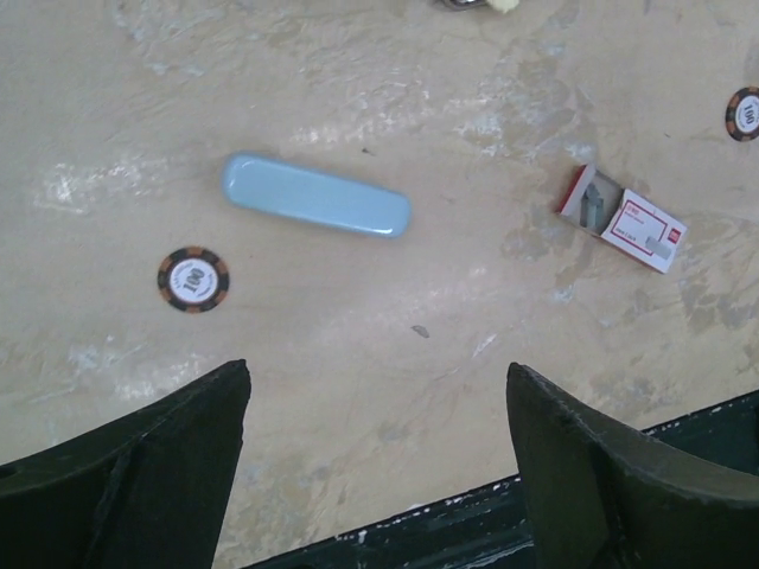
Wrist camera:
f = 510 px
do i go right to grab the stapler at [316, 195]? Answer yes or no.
No.
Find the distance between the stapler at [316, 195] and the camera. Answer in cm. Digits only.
26.7
